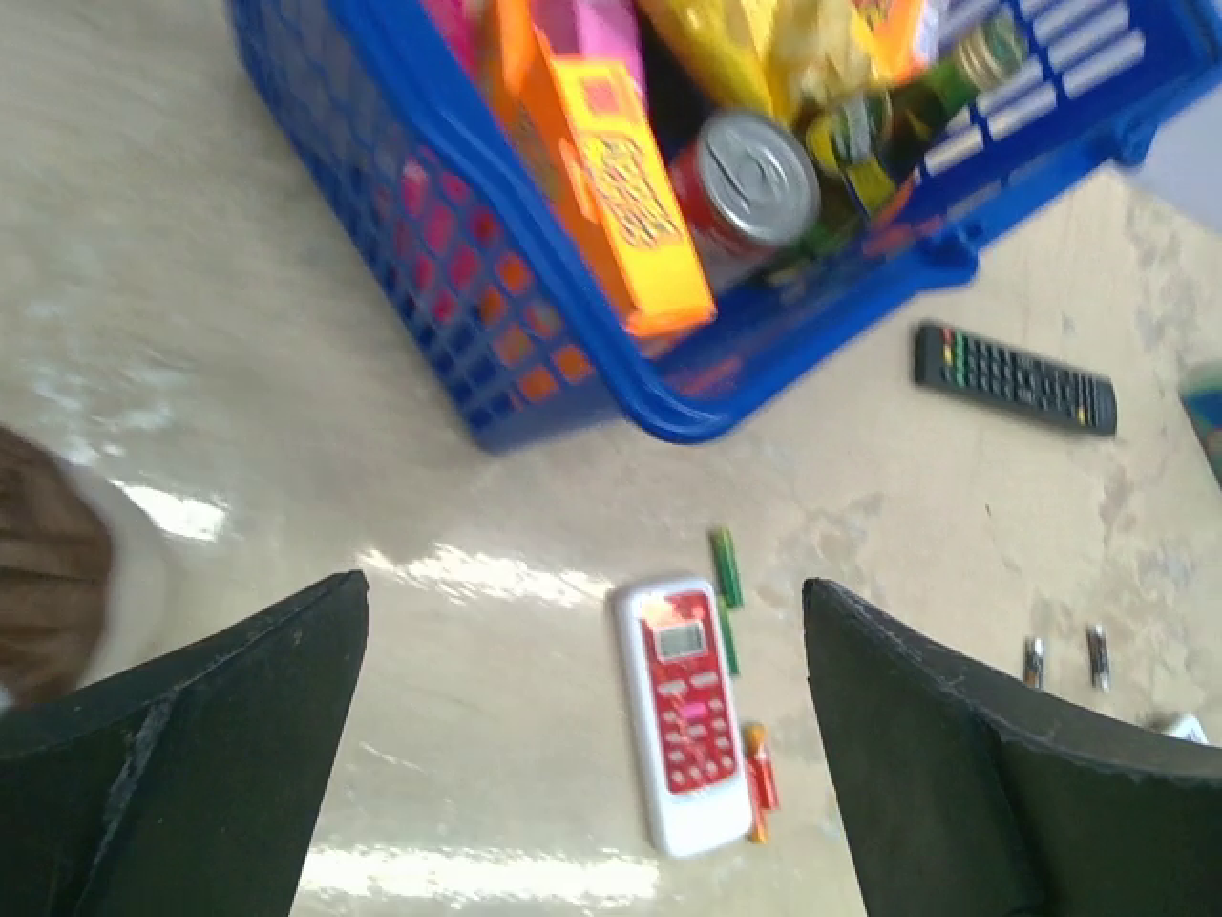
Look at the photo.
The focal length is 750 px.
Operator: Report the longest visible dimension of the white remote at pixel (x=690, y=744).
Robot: I'd put the white remote at pixel (x=690, y=744) at 13 cm.
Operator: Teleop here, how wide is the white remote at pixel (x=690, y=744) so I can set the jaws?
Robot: It's about 5 cm across.
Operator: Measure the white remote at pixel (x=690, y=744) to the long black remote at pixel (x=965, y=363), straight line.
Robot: Just about 32 cm.
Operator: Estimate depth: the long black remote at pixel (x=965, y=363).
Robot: The depth is 51 cm.
